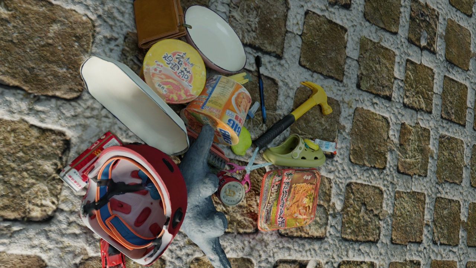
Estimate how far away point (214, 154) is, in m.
0.79
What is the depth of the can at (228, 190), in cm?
82.1
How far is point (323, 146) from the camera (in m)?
1.02
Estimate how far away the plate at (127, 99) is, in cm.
70.4
